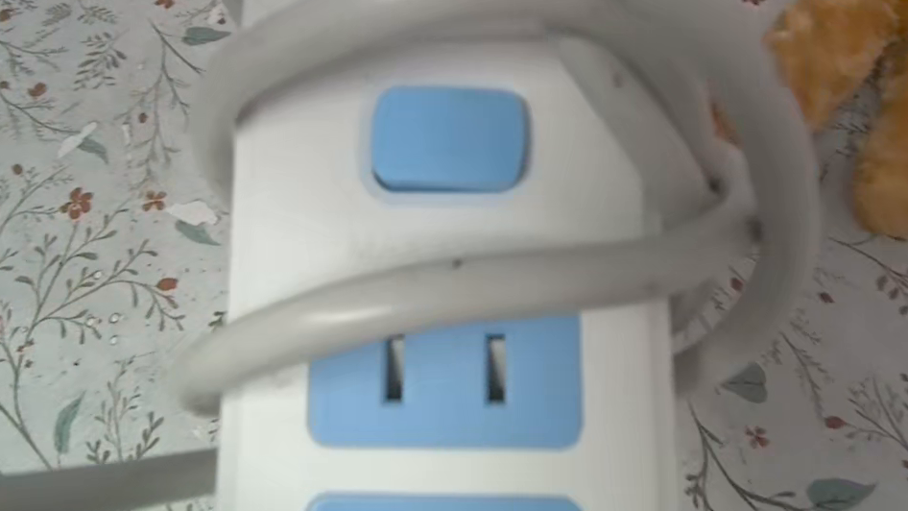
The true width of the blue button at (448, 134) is 1.2 cm.
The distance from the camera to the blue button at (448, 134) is 7.8 cm.
